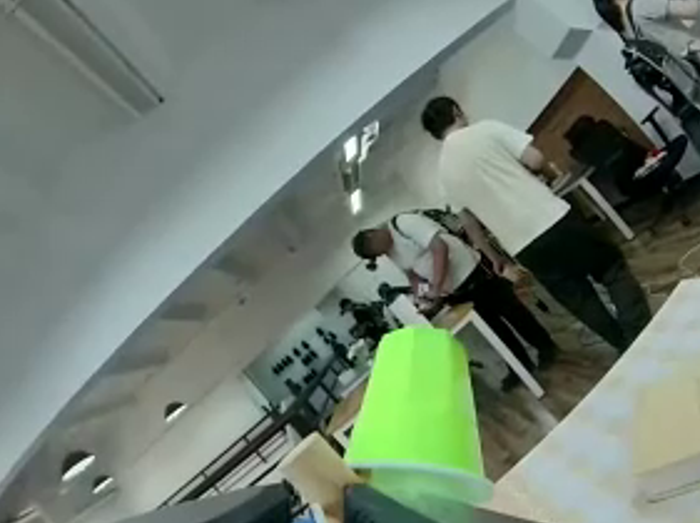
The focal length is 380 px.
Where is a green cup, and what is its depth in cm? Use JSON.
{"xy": [417, 434], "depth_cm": 15.1}
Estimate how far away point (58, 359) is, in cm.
284.0
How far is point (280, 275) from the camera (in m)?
4.992
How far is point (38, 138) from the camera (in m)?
2.384
